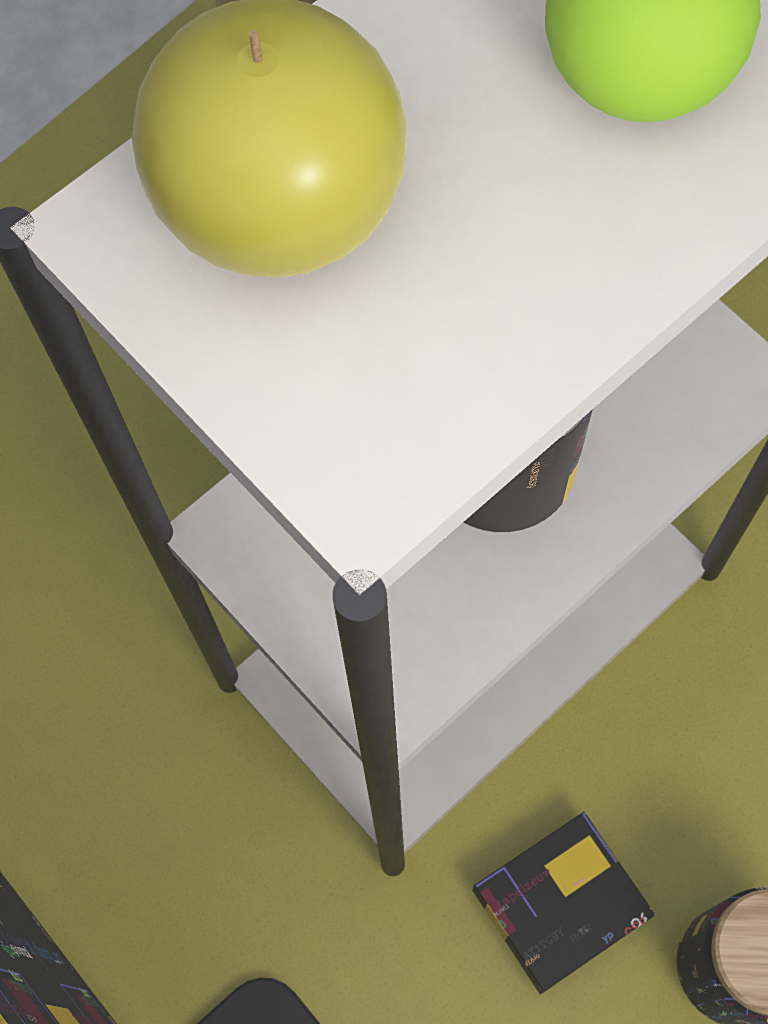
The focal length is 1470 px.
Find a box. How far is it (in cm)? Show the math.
Location: (562, 902)
Edges: (505, 941), (619, 864)
Size in pixels = sqrt((619 - 505)^2 + (941 - 864)^2) = 138 px
Actual size: about 8.6 cm
Depth = focal length * actual size / size in pixels = 1470 * 8.6 / 138 = 91.6 cm
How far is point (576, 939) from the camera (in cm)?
90.0
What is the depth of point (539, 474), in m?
0.648
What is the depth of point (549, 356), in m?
0.440
